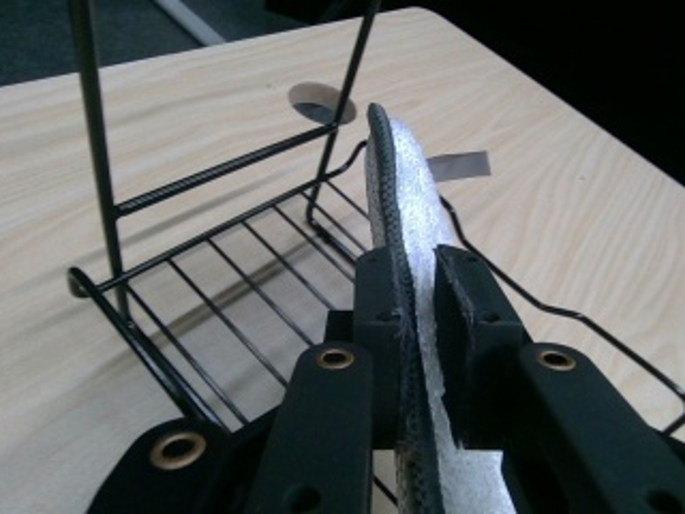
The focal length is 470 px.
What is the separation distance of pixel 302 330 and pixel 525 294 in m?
0.136

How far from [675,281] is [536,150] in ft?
0.476

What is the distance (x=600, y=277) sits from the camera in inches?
11.76

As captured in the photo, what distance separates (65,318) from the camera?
0.191 metres

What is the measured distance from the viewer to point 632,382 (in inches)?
9.84

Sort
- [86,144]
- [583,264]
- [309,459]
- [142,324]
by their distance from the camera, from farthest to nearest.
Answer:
1. [583,264]
2. [86,144]
3. [142,324]
4. [309,459]

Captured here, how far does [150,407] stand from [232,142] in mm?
162

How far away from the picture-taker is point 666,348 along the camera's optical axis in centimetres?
27.5

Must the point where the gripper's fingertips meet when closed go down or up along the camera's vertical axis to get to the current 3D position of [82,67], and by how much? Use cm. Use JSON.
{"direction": "up", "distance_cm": 5.3}

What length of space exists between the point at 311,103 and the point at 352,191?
0.318 ft

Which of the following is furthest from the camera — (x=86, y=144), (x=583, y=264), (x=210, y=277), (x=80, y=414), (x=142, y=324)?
(x=583, y=264)

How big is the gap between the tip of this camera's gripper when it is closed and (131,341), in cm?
8.4

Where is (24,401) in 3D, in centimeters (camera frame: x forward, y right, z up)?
(16.9, -11.0, -5.0)

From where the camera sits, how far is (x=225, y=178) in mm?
262

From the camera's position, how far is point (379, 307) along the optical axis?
8.2 centimetres

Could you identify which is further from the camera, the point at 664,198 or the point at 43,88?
the point at 664,198

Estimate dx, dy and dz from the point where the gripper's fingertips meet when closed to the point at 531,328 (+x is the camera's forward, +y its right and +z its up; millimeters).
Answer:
(141, 89, -33)

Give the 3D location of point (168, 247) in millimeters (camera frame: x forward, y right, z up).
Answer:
(225, -82, 5)

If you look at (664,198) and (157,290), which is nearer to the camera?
(157,290)

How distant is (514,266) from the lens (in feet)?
0.924

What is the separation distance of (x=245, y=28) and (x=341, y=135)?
61.21 inches

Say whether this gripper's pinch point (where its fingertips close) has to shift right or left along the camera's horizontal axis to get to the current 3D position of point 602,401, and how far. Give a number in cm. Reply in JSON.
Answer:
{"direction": "right", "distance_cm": 1.7}

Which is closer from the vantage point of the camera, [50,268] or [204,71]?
[50,268]

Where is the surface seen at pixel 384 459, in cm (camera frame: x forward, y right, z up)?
(18.7, 1.7, -8.2)

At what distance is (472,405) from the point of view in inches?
3.06

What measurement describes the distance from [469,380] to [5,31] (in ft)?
5.462

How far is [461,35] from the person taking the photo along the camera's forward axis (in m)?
0.476
